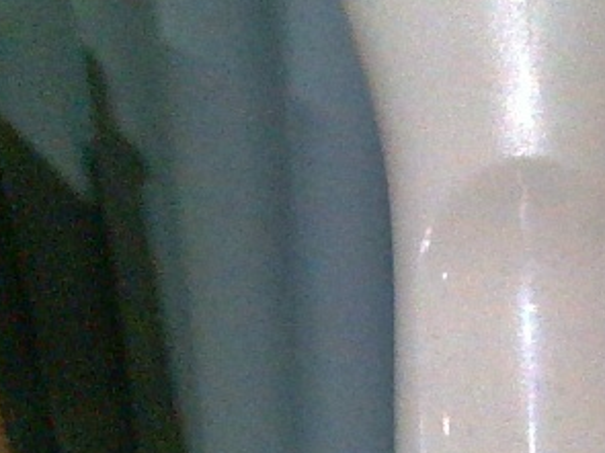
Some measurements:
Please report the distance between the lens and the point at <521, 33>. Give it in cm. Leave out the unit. 7.3
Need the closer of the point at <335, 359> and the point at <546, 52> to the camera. point at <546, 52>
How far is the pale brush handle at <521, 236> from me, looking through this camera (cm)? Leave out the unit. 6.8
